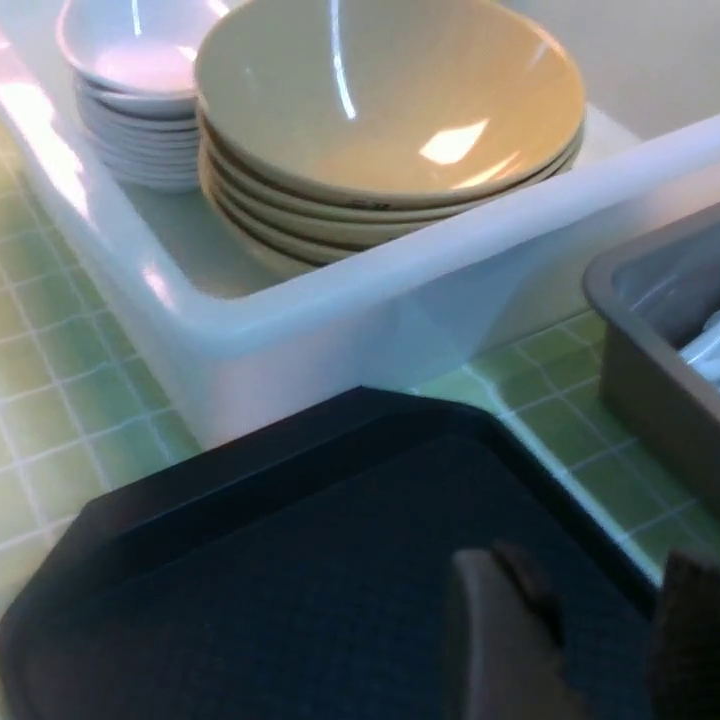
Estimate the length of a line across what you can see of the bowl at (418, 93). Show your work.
Real size ~ 22.0 cm
Opposite edges: (199, 104), (585, 104)
Size in the image = 585 - 199 = 386 px
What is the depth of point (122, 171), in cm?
66.6
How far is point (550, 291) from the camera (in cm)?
54.5
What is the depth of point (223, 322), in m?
0.39
